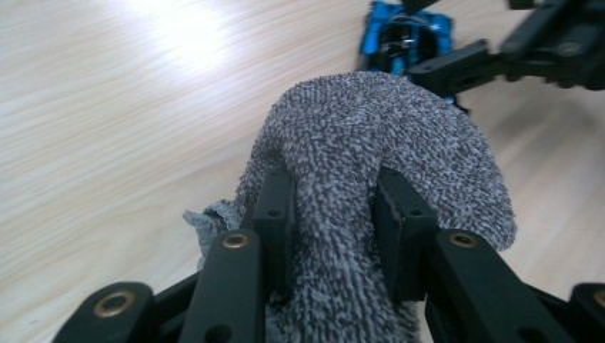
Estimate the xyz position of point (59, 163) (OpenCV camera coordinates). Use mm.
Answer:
(-138, -5, 174)

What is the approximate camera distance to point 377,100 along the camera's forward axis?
0.332ft

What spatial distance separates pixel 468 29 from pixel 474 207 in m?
0.249

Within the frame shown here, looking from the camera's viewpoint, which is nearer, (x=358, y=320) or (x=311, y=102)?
(x=358, y=320)

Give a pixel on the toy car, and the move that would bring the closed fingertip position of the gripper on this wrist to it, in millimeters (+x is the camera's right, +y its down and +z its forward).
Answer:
(405, 35), offset (58, -97, 88)

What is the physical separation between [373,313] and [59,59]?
0.870 ft

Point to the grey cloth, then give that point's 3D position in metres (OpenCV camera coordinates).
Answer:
(378, 136), at (0.023, -0.011, 0.094)

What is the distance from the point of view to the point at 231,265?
0.061 metres

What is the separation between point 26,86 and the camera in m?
0.203

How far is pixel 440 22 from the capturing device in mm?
228

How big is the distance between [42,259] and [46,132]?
82 millimetres

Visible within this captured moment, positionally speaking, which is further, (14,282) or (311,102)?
(14,282)

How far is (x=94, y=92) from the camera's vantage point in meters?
0.204

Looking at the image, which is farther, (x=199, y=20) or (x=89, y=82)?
(x=199, y=20)

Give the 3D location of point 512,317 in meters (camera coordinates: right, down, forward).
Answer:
(0.032, 0.022, 0.047)

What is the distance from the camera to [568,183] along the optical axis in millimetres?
192

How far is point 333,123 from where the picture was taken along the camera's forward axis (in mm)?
94

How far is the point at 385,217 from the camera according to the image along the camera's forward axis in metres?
0.078

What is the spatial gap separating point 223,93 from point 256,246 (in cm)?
16.7
